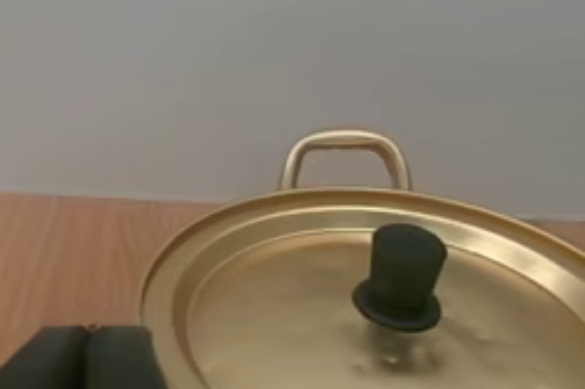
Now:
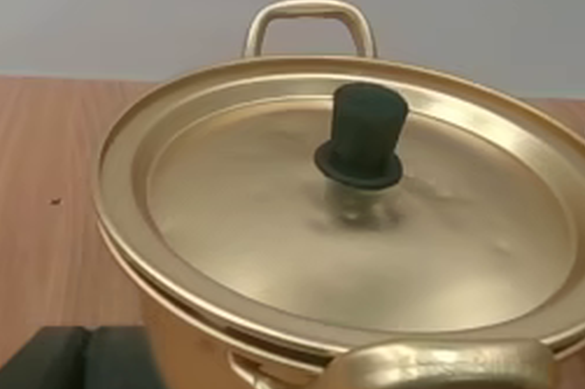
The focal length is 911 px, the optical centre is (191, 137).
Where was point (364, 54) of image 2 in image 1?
[400, 186]
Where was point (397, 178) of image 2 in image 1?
[436, 320]
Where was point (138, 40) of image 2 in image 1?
[174, 161]
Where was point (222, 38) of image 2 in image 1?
[257, 160]
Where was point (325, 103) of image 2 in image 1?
[363, 237]
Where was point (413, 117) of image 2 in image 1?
[452, 253]
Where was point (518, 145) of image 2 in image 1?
[558, 285]
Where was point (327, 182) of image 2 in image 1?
[366, 324]
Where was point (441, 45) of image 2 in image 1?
[474, 168]
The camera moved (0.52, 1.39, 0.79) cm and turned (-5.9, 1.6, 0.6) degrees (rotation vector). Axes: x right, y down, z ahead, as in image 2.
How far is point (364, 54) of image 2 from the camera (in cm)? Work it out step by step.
Match in image 1: (400, 186)
Lens distortion: small
Corrected for the turn = (400, 186) rotated by (5.9, -1.6, -0.6) degrees = (373, 90)
Parallax in y = 90 - 54 = 36 px
Pixels from centre = 90 - 137 = -47 px
Depth = (focal length * move down - pixels from centre * move ahead) / parallax = (911 * 1.39 - (-47) * 0.79) / 36 = (1266.29 - (-37.13)) / 36 = 1303.42 / 36 = 36.2 cm
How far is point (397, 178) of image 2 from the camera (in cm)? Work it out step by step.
Match in image 1: (436, 320)
Lens distortion: small
Corrected for the turn = (436, 320) rotated by (5.9, -1.6, -0.6) degrees = (407, 221)
Parallax in y = 221 - 178 = 43 px
Pixels from centre = 221 - 137 = 84 px
Depth = (focal length * move down - pixels from centre * move ahead) / parallax = (911 * 1.39 - 84 * 0.79) / 43 = (1266.29 - 66.36) / 43 = 1199.93 / 43 = 27.9 cm
